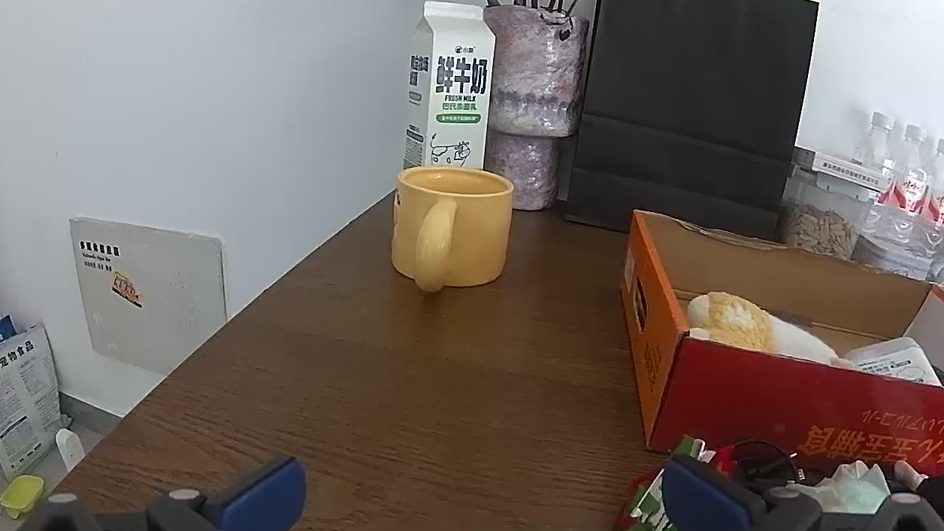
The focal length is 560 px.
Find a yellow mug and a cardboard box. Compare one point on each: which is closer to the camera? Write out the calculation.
Yellow mug: pixel (452, 214), depth ~ 39.6 cm
Cardboard box: pixel (723, 395), depth ~ 26.0 cm
Compare the depths: 26.0 < 39.6
Closer: cardboard box
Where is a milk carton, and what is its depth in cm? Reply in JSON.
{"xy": [452, 41], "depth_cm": 53.2}
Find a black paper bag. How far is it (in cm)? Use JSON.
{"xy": [698, 68], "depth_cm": 55.5}
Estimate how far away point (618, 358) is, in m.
0.376
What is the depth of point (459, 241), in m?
0.424
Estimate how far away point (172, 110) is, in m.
0.798
